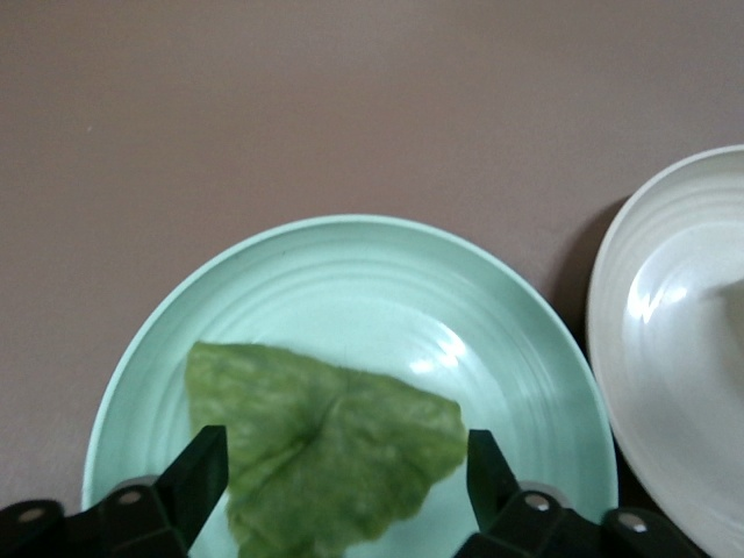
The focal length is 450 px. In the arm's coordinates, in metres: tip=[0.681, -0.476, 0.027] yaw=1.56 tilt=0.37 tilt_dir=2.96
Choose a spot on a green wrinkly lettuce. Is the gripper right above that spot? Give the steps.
Green wrinkly lettuce: pixel (340, 450)
Spot straight below the gripper: (347, 452)
Gap right in the image ≈ -0.002 m
Gap up in the image ≈ 0.001 m
Image right, in the arm's axes = (cos(yaw), sin(yaw)) = (cos(1.56), sin(1.56)) = (0.011, 1.000)
Image up, in the arm's axes = (-sin(yaw), cos(yaw)) = (-1.000, 0.011)
Move = gap right × image right + gap up × image up = -0.002 × (0.011, 1.000) + 0.001 × (-1.000, 0.011) = (-0.001, -0.002) m
New position = tip + move = (0.681, -0.476) + (-0.001, -0.002) = (0.680, -0.478) m
Distance to move = √((-0.001)² + (-0.002)²) = 0.002 m
Lined up (within 0.02 m)? 0.002 < 0.02, so yes
